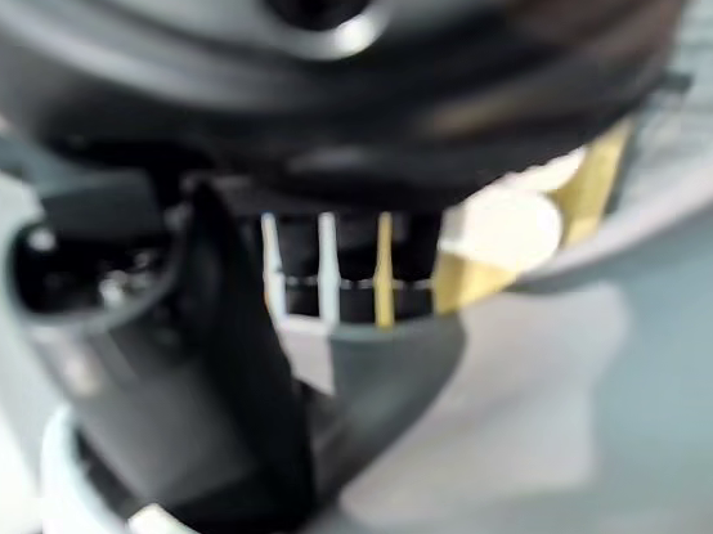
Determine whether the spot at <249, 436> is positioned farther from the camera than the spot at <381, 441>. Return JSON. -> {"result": false}
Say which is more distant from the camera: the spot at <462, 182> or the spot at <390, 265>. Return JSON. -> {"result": "spot at <390, 265>"}
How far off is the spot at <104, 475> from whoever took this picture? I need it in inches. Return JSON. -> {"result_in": 3.4}
